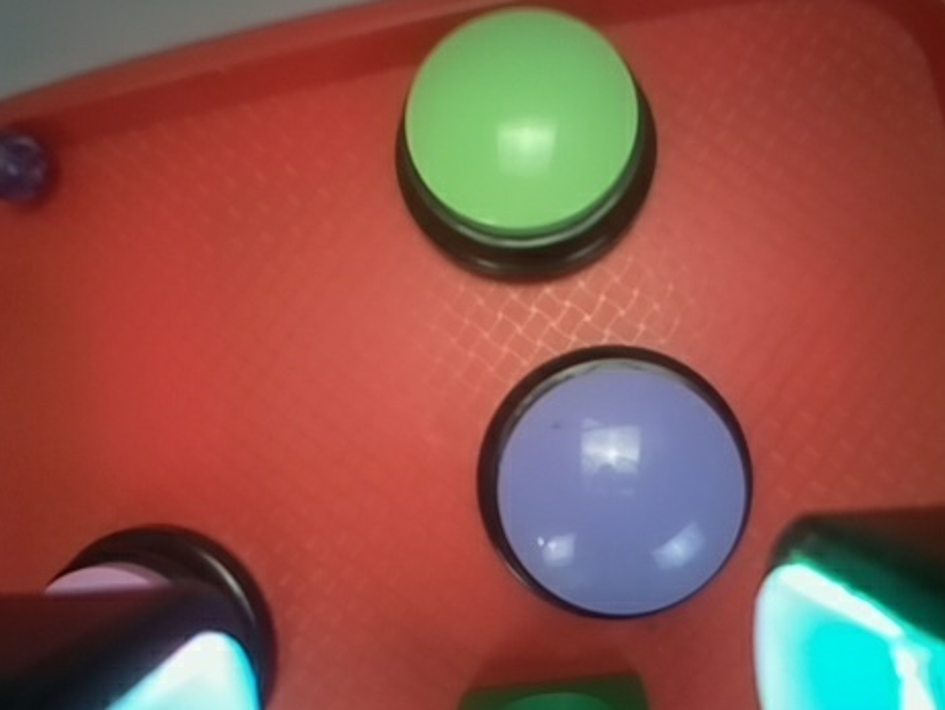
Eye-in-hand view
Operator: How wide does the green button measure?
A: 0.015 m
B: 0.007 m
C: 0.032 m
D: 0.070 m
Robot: D: 0.070 m
